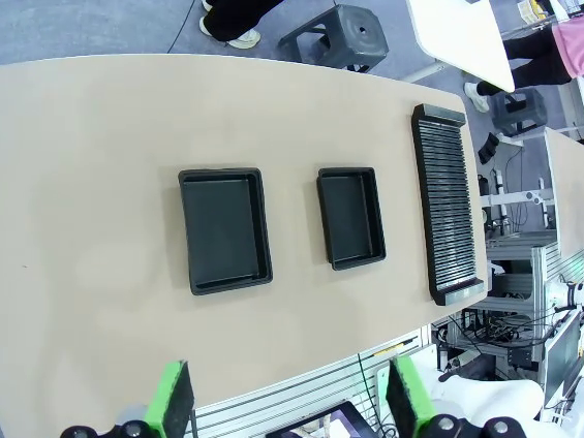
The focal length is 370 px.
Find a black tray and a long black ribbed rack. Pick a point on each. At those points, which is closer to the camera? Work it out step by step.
Black tray: at (223, 200), depth ≈ 59.9 cm
Long black ribbed rack: at (437, 134), depth ≈ 84.4 cm
Comparison: 59.9 < 84.4
Answer: black tray
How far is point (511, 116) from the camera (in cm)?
251.5
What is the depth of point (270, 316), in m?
0.643
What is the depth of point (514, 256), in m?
1.767
